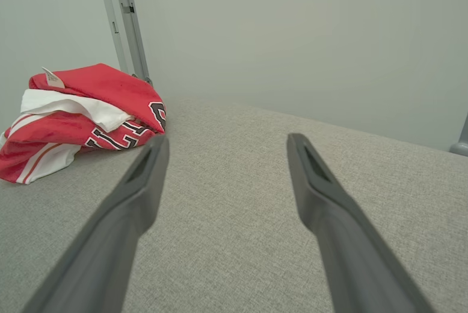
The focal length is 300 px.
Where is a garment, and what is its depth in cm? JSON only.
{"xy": [78, 122], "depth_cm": 39.3}
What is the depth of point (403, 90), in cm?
61.9
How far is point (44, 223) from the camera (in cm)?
31.7
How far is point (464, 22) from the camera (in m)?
0.51
